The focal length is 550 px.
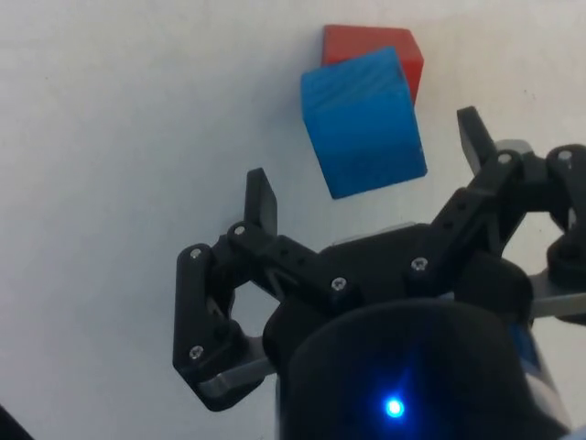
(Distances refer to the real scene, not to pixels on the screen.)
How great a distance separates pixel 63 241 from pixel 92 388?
0.18 metres

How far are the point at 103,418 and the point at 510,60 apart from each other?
0.49m

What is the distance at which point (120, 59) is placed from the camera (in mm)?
337

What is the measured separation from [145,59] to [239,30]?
0.197 feet

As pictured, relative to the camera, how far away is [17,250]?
42.8cm

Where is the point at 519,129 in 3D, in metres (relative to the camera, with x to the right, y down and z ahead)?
(0.144, -0.064, 0.360)

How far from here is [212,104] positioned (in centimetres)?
35.3

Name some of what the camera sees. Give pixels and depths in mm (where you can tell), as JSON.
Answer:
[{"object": "blue cube", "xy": [363, 122]}, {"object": "red cube", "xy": [358, 42], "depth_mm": 298}]

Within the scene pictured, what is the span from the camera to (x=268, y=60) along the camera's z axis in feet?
1.10

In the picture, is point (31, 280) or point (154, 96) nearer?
point (154, 96)

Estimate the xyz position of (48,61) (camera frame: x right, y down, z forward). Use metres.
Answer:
(-0.148, -0.101, 0.338)

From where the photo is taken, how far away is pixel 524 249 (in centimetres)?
42.1

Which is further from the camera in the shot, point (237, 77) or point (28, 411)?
point (28, 411)

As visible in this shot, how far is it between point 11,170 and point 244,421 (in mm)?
323

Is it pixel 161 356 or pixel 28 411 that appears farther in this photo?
pixel 28 411

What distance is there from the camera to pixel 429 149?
372 millimetres

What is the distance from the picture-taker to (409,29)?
324 millimetres

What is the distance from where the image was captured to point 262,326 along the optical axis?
18.69 inches
